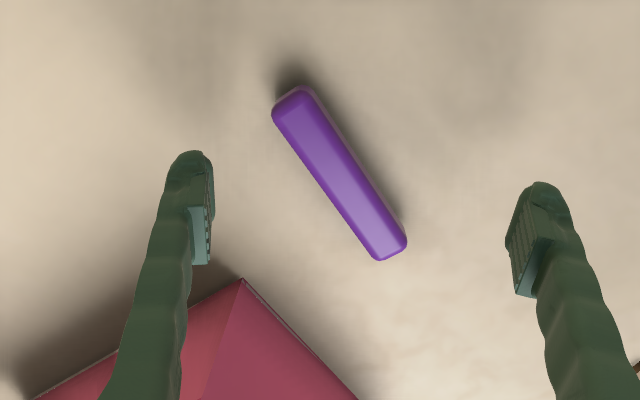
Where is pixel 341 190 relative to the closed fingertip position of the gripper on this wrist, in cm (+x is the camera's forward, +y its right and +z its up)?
(2.2, -0.7, 0.4)

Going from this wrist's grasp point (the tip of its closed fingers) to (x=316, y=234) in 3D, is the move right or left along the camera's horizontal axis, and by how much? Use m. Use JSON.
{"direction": "left", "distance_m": 0.020}

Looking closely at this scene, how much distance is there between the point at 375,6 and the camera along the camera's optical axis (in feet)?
0.594

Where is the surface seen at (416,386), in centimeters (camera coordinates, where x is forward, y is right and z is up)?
(29.0, 6.8, -13.2)

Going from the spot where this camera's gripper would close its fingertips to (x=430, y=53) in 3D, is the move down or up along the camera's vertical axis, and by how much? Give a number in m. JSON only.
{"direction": "up", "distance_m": 0.067}

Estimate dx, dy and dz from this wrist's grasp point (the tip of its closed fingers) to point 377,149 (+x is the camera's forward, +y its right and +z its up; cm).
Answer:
(3.5, 1.2, 2.6)

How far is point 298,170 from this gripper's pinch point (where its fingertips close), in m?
0.054

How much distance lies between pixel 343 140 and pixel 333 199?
2.9 centimetres

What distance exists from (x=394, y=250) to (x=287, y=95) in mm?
95

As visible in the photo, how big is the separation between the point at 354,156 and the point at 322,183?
0.81 inches

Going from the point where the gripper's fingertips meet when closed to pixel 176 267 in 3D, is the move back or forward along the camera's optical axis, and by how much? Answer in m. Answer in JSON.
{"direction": "back", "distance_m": 0.065}

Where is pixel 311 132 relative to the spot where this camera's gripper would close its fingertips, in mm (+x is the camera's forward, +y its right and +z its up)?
(10, -22, 30)

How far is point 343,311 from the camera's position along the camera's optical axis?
0.859 feet

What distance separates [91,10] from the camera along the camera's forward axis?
18.7 cm

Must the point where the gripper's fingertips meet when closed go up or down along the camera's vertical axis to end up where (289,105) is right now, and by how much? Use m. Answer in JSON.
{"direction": "up", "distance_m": 0.041}

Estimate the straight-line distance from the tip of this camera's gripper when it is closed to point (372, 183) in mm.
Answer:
32

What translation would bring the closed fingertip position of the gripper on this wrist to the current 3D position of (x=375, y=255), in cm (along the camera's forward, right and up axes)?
(3.9, 1.1, -3.0)

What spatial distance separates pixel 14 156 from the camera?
0.223 metres

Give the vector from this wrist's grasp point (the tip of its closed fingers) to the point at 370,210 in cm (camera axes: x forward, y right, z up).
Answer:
(2.7, 0.7, -0.6)

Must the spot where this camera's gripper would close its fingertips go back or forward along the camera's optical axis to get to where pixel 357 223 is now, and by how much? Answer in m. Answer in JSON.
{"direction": "forward", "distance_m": 0.030}
